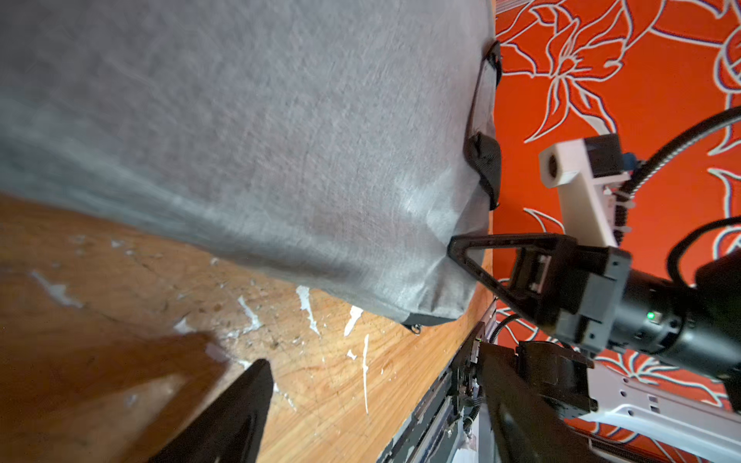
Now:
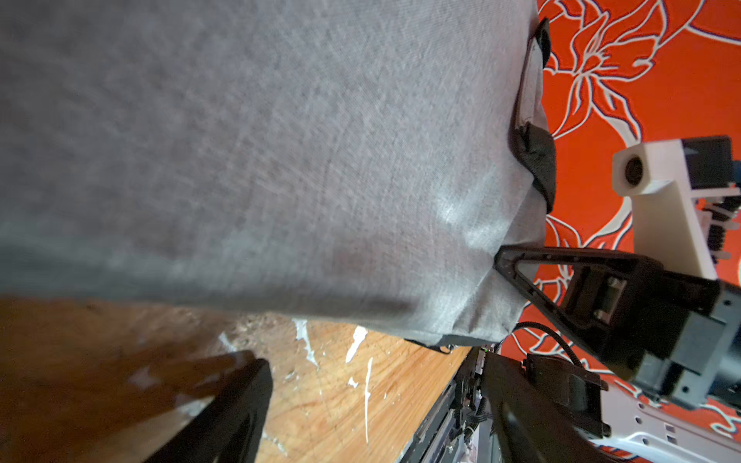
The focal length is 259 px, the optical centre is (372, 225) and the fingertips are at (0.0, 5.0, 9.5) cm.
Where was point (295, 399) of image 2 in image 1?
[302, 362]
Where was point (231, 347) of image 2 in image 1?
[248, 310]
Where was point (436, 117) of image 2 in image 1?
[397, 123]
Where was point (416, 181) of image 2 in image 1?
[380, 174]
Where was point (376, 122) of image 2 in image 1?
[343, 125]
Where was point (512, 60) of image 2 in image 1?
[465, 78]
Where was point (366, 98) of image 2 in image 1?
[334, 107]
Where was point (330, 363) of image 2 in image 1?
[331, 334]
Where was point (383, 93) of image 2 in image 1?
[348, 104]
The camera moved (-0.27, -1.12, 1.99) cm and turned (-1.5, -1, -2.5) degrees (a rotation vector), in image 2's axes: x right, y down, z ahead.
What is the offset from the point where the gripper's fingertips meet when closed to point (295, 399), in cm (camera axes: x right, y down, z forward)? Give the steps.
Same point in image 1: (302, 362)
Lens distortion: small
Corrected for the turn = (302, 362) rotated by (1.5, 1, 2.5) degrees = (302, 350)
Parallax in y = 350 − 399 = -49 px
Pixels from centre = 350 − 225 = 125 px
Depth = (focal length × move down − pixels from centre × move ahead) / parallax = (259 × (-1.12) − 125 × 1.99) / (-49) = (-290.08 − 248.75) / (-49) = -538.83 / (-49) = 11.0 cm
Right of the camera ≈ -3.3 cm
Down from the camera ≈ 6.9 cm
From the fingertips = (right, down, depth) − fingertips = (-3.3, 6.9, 11.0) − (0.0, 5.0, 9.5) = (-3.3, 1.9, 1.5) cm
Would closing now pinch that exact spot? no
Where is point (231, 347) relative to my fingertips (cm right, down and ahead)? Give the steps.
Same point in image 1: (248, 310)
Lens distortion: small
Corrected for the turn = (248, 310) rotated by (1.5, 1, 2.5) degrees = (251, 297)
Parallax in y = 297 − 347 = -50 px
Pixels from centre = 297 − 225 = 72 px
Depth = (focal length × move down − pixels from centre × move ahead) / parallax = (259 × (-1.12) − 72 × 1.99) / (-50) = (-290.08 − 143.28) / (-50) = -433.36 / (-50) = 8.7 cm
Right of the camera ≈ -4.7 cm
Down from the camera ≈ 3.8 cm
From the fingertips = (right, down, depth) − fingertips = (-4.7, 3.8, 8.7) − (0.0, 5.0, 9.5) = (-4.7, -1.2, -0.8) cm
Would closing now pinch that exact spot? maybe
